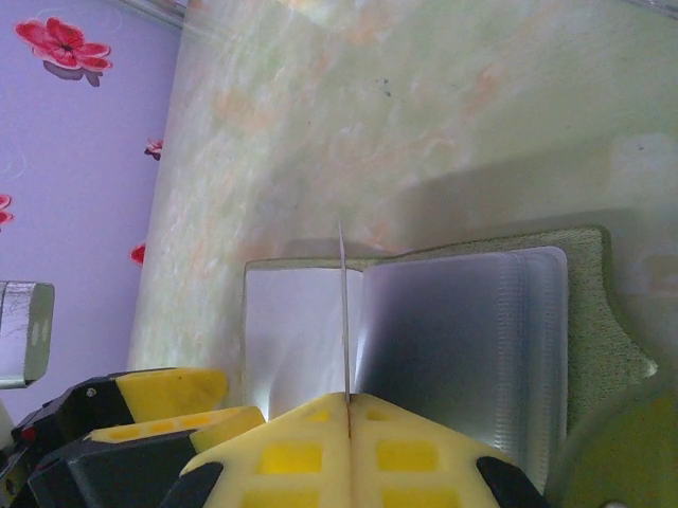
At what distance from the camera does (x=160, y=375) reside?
0.25 m

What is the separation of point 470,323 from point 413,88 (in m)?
0.10

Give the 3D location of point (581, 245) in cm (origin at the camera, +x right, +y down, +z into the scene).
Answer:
(5.7, -0.2, 9.8)

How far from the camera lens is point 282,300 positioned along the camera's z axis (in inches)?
7.14

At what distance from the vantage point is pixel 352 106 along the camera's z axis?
0.639 feet

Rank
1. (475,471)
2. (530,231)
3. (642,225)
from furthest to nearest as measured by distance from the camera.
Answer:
(530,231)
(642,225)
(475,471)

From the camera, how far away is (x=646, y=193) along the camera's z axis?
90 mm

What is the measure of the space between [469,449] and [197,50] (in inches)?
22.33

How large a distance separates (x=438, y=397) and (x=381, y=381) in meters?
0.02

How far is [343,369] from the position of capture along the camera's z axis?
5.66 inches

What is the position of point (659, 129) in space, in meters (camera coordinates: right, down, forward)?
(0.070, -0.028, 0.090)

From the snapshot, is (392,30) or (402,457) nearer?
(402,457)

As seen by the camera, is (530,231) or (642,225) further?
(530,231)

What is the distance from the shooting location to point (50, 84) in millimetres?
596

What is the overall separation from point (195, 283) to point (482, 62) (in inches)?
11.38

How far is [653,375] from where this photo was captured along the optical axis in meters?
0.08

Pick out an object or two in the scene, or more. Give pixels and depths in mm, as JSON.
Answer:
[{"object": "card holder", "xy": [466, 339], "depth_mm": 106}]

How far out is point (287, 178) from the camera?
9.43 inches
